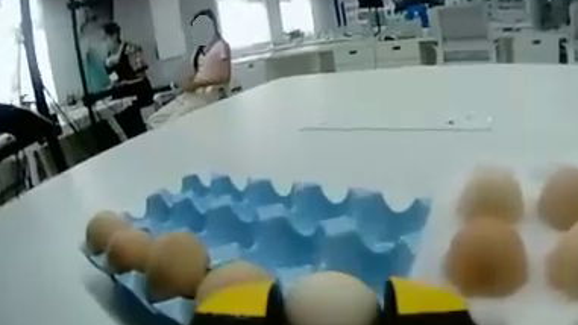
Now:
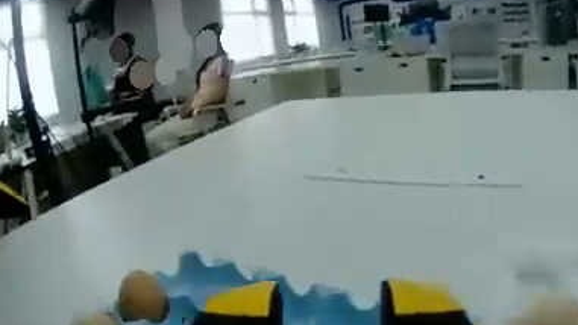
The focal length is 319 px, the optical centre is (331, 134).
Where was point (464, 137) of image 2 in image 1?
[258, 146]
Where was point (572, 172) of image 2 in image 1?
[323, 152]
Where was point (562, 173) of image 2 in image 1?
[314, 154]
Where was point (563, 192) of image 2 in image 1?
[310, 163]
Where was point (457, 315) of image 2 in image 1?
on the gripper
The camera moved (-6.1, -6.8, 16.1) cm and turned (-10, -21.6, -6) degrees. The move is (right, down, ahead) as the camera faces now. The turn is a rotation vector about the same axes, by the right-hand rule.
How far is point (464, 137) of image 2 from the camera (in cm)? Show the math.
In image 1: (258, 146)
Lens distortion: too large to triangulate
Depth ≈ 29.6 cm
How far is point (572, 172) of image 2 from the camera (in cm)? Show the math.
In image 1: (323, 152)
Lens distortion: too large to triangulate
Depth ≈ 20.4 cm
